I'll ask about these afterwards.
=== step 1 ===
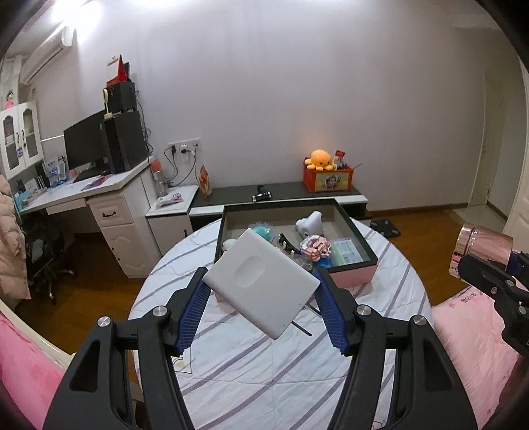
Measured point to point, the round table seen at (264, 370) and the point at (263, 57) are 1534 mm apart.
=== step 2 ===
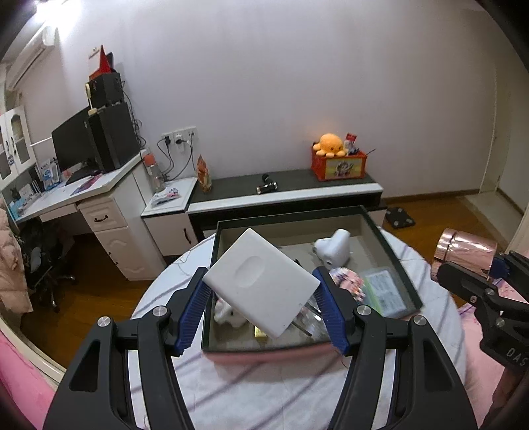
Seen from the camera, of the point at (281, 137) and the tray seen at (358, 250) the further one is the point at (281, 137).
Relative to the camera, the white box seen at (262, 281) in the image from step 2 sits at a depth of 100 mm.
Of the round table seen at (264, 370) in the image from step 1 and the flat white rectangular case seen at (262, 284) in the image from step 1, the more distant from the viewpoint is the round table.
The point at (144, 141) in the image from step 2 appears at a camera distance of 1173 mm.
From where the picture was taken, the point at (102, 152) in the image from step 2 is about 853 mm away.
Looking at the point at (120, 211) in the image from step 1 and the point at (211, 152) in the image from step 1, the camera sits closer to the point at (120, 211) in the image from step 1.
